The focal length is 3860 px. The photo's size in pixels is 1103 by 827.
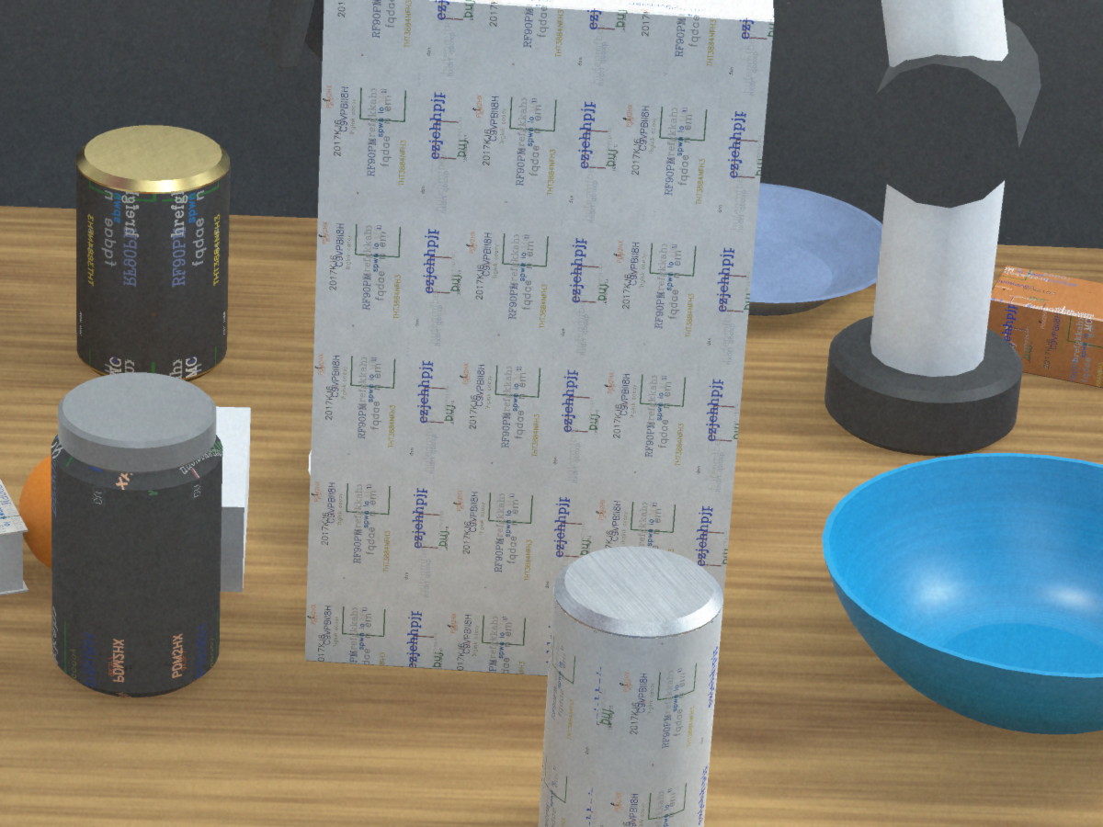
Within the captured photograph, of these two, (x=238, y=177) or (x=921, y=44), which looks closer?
(x=921, y=44)

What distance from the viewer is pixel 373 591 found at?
1.65 metres

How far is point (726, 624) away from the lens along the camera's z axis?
67.37 inches

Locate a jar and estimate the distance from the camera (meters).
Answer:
(136, 534), 1.587 meters

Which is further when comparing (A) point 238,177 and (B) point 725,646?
(A) point 238,177

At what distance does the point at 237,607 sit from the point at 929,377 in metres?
0.37

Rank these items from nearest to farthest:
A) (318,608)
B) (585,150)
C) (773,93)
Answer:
(585,150) < (318,608) < (773,93)

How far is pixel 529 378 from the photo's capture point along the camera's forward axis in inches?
62.85

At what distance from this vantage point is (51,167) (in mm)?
2162

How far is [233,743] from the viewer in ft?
5.26

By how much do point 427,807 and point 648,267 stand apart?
0.24 metres

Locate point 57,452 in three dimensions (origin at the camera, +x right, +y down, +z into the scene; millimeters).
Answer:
(-205, 16, 1598)

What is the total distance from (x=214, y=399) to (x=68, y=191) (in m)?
0.34

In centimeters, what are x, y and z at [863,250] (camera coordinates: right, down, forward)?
(16.4, -8.6, 203.3)

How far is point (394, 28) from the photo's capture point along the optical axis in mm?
1526

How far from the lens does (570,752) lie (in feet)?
4.93

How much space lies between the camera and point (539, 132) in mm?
1545

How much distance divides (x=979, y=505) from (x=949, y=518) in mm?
15
